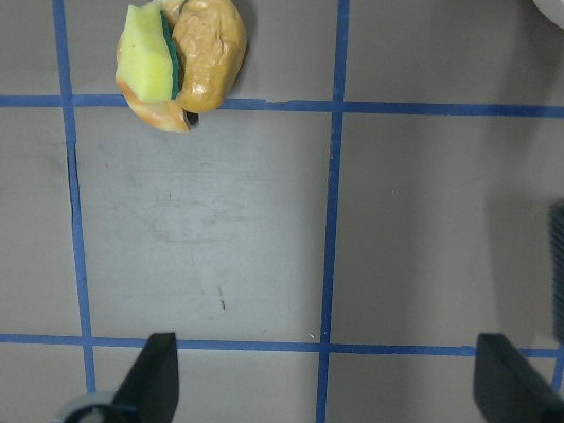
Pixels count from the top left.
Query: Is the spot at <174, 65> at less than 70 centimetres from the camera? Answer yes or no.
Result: yes
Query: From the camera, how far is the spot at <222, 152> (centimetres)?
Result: approximately 44.2 centimetres
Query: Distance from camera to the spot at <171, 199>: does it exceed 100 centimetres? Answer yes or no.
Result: no
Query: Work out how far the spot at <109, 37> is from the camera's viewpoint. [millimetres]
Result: approximately 422 millimetres
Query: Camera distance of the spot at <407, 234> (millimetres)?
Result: approximately 453 millimetres
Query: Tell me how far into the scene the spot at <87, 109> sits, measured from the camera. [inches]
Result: approximately 17.2 inches
